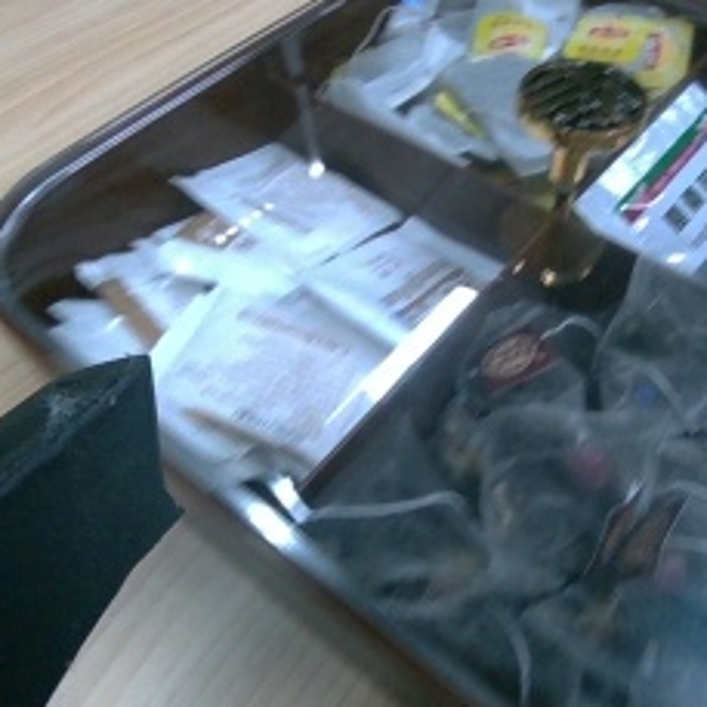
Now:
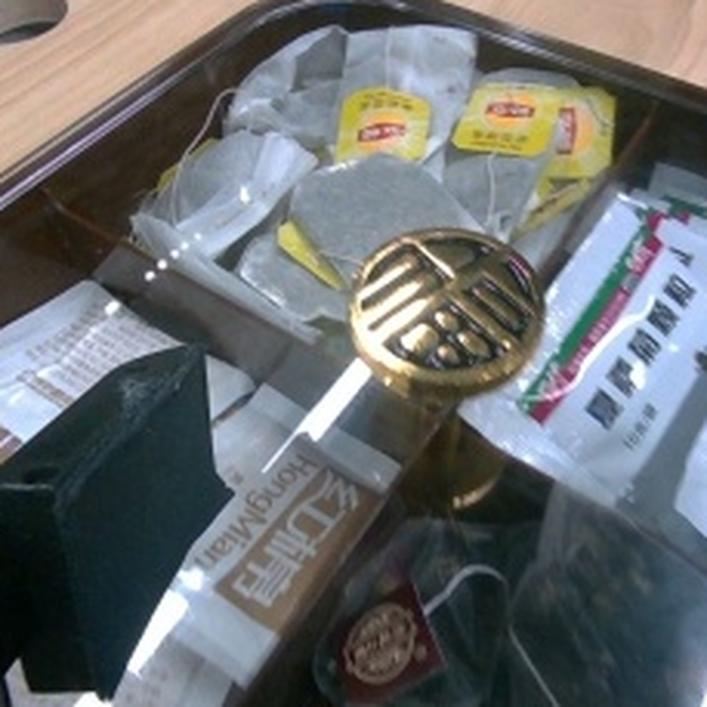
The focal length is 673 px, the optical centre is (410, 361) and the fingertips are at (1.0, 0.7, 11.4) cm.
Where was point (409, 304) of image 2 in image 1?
[559, 96]
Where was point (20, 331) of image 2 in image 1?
[231, 169]
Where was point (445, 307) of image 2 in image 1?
[581, 100]
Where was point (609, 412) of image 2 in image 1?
[679, 222]
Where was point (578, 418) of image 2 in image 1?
[657, 223]
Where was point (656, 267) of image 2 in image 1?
out of view
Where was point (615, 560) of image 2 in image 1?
[684, 316]
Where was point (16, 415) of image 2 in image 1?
[235, 218]
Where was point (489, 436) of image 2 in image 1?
[590, 224]
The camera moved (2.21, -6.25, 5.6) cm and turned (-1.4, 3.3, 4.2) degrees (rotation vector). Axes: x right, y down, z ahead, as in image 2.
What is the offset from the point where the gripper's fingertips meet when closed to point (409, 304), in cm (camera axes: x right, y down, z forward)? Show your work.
In image 1: (559, 96)
Lens distortion: small
Without the rotation = (559, 96) rotated by (1.4, -3.3, -4.2) degrees = (500, 71)
Shift in y = 71 - 304 = -233 px
Pixels from centre = 71 - 361 = -290 px
Depth = (focal length × move down - pixels from centre × move ahead) / shift = (673 × (-6.25) - (-290) × 5.6) / (-233) = (-4206.25 - (-1624)) / (-233) = -2582.25 / (-233) = 11.1 cm
Right of the camera = (x - centre x) × depth / focal length = (409 - 410) × 11.1 / 673 = 0.0 cm
Down from the camera = (y - centre y) × depth / focal length = (304 - 361) × 11.1 / 673 = -0.9 cm
Offset = (right, down, depth) - fingertips = (0.0, -0.9, 11.1) - (1.0, 0.7, 11.4) = (-1.0, -1.6, -0.3) cm
Between the fingers? maybe
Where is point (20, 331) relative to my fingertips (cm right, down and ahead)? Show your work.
In image 1: (231, 169)
Lens distortion: small
Without the rotation = (231, 169) rotated by (1.4, -3.3, -4.2) degrees = (173, 163)
Shift in y = 163 - 331 = -168 px
Pixels from centre = 163 - 361 = -198 px
Depth = (focal length × move down - pixels from centre × move ahead) / shift = (673 × (-6.25) - (-198) × 5.6) / (-168) = (-4206.25 - (-1108.8)) / (-168) = -3097.45 / (-168) = 18.4 cm
Right of the camera = (x - centre x) × depth / focal length = (20 - 410) × 18.4 / 673 = -10.7 cm
Down from the camera = (y - centre y) × depth / focal length = (331 - 361) × 18.4 / 673 = -0.8 cm
Offset = (right, down, depth) - fingertips = (-10.7, -0.8, 18.4) - (1.0, 0.7, 11.4) = (-11.7, -1.5, 7.0) cm
Between the fingers? no
